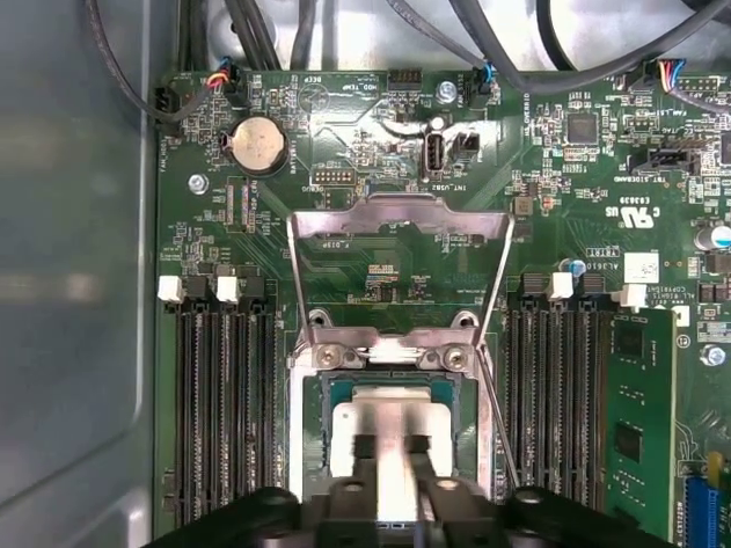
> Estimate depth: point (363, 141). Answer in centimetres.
17.5 cm from the camera.
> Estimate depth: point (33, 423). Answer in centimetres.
11.6 cm from the camera.
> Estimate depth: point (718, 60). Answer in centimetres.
18.5 cm from the camera.
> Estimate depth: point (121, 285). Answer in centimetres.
15.7 cm from the camera.
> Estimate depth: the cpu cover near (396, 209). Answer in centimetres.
17.2 cm from the camera.
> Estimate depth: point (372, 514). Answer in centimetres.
9.4 cm from the camera.
